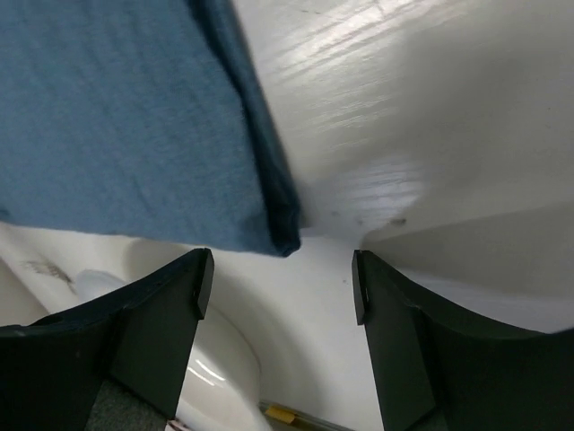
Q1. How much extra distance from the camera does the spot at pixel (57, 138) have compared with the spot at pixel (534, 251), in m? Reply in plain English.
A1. Close to 0.115 metres.

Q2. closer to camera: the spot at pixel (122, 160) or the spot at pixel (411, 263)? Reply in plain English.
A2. Looks like the spot at pixel (411, 263).

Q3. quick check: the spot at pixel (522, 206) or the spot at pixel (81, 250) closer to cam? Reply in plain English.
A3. The closer one is the spot at pixel (522, 206).

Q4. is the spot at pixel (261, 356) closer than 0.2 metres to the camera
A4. no

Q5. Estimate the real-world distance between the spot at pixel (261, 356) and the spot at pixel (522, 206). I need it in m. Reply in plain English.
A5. 0.210 metres

